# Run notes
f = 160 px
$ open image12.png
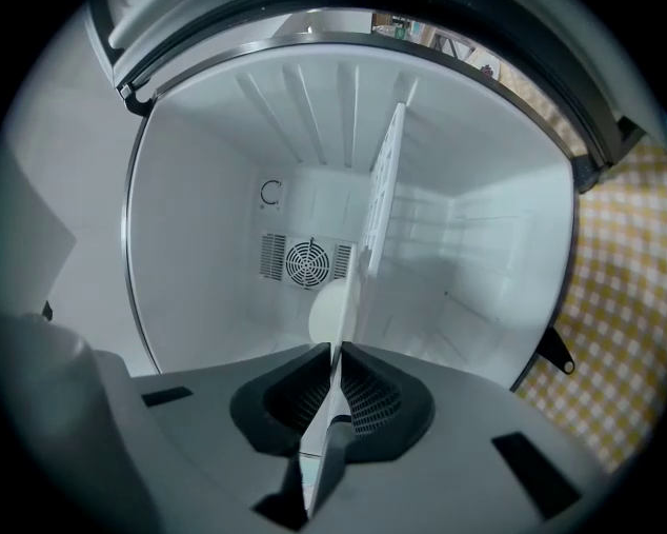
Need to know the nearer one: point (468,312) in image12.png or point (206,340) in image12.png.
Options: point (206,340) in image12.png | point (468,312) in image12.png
point (468,312) in image12.png
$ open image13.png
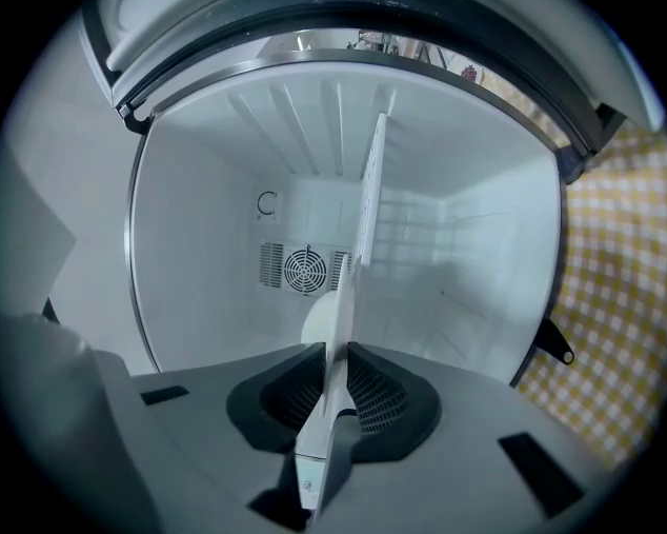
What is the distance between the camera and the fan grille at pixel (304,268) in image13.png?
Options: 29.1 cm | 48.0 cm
29.1 cm
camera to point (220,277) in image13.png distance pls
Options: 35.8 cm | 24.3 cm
24.3 cm
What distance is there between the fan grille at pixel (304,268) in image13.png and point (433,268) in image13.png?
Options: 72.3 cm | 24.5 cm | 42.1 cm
24.5 cm
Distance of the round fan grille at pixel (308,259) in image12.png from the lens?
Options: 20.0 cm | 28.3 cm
28.3 cm
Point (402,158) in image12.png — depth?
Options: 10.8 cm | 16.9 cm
16.9 cm
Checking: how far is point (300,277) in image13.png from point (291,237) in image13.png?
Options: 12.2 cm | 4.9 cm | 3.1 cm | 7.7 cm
7.7 cm
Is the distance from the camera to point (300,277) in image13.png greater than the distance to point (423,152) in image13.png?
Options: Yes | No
Yes
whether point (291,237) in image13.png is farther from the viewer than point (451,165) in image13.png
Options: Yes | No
Yes
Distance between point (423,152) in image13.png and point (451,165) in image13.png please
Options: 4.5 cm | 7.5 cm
4.5 cm
